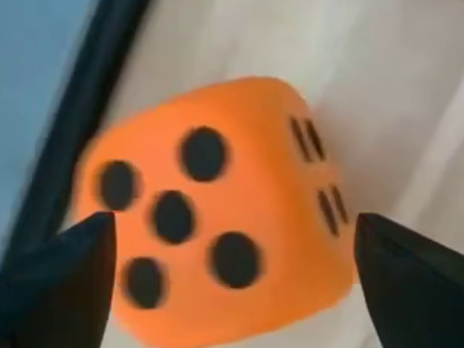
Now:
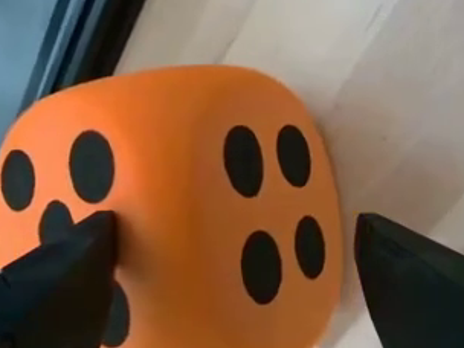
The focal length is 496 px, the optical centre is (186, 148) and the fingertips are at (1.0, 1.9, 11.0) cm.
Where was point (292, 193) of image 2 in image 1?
[323, 165]
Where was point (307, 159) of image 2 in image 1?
[320, 142]
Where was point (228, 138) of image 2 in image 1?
[291, 124]
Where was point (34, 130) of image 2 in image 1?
[134, 139]
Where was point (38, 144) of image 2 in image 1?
[142, 149]
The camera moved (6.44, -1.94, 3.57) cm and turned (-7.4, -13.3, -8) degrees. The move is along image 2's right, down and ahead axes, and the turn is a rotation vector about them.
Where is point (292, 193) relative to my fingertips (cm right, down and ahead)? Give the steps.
In image 1: (323, 165)
Lens distortion: small
Corrected for the turn = (323, 165) rotated by (7.4, 13.3, 8) degrees = (459, 129)
Parallax in x = 459 − 292 = 167 px
Pixels from centre = 459 − 186 = 273 px
Depth = (focal length × move right − pixels from centre × move ahead) ÷ parallax = (496 × 6.44 − 273 × 3.57) ÷ 167 = (3194.24 − 974.61) ÷ 167 = 2219.63 ÷ 167 = 13.3 cm
Right of the camera = (x − centre x) × depth ÷ focal length = (292 − 186) × 13.3 ÷ 496 = 2.8 cm
Down from the camera = (y − centre y) × depth ÷ focal length = (193 − 148) × 13.3 ÷ 496 = 1.2 cm
Offset = (right, down, depth) − fingertips = (2.8, 1.2, 13.3) − (1.0, 1.9, 11.0) = (1.8, -0.7, 2.3) cm
Is that point where the fingertips would close? no
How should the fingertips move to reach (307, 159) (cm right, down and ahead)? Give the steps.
In image 1: (320, 142)
Lens distortion: small
Corrected for the turn = (320, 142) rotated by (7.4, 13.3, 8) degrees = (460, 103)
Parallax in x = 460 − 307 = 153 px
Pixels from centre = 460 − 186 = 274 px
Depth = (focal length × move right − pixels from centre × move ahead) ÷ parallax = (496 × 6.44 − 274 × 3.57) ÷ 153 = (3194.24 − 978.18) ÷ 153 = 2216.06 ÷ 153 = 14.5 cm
Right of the camera = (x − centre x) × depth ÷ focal length = (307 − 186) × 14.5 ÷ 496 = 3.5 cm
Down from the camera = (y − centre y) × depth ÷ focal length = (159 − 148) × 14.5 ÷ 496 = 0.3 cm
Offset = (right, down, depth) − fingertips = (3.5, 0.3, 14.5) − (1.0, 1.9, 11.0) = (2.5, -1.6, 3.5) cm
Is that point where the fingertips would close? no
